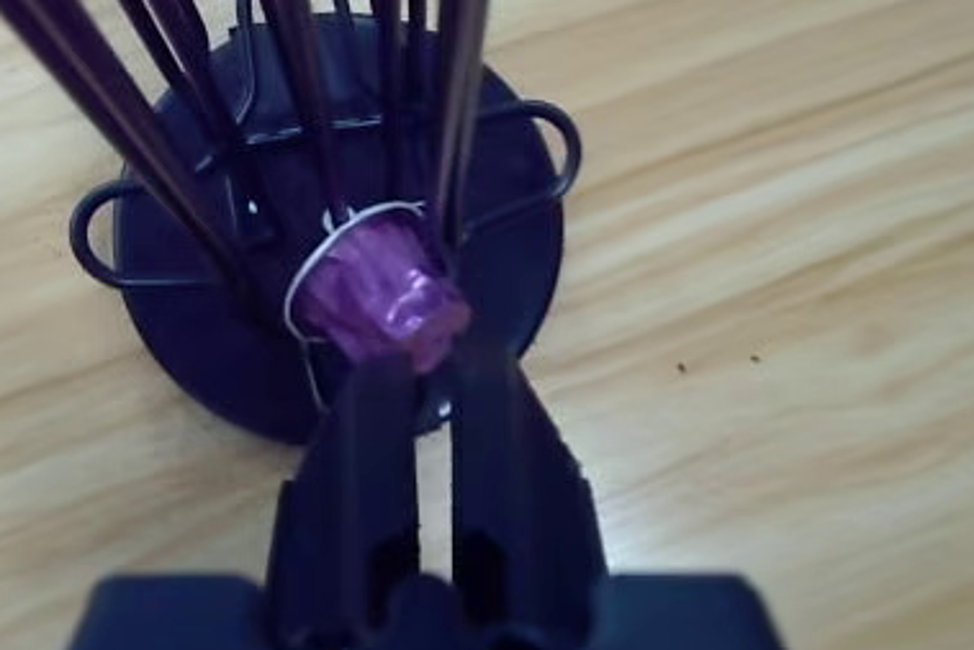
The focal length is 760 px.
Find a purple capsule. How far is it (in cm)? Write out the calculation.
Pixel: (379, 307)
Edge pixels: (307, 331), (440, 269)
Size in pixels = √((440 − 307)² + (331 − 269)²) = 147 px
Real size ≈ 3.0 cm
Depth = focal length × real size / size in pixels = 760 × 3.0 / 147 = 15.5 cm
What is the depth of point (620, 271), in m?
0.20
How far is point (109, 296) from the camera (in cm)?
19.3
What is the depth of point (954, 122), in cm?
20.4
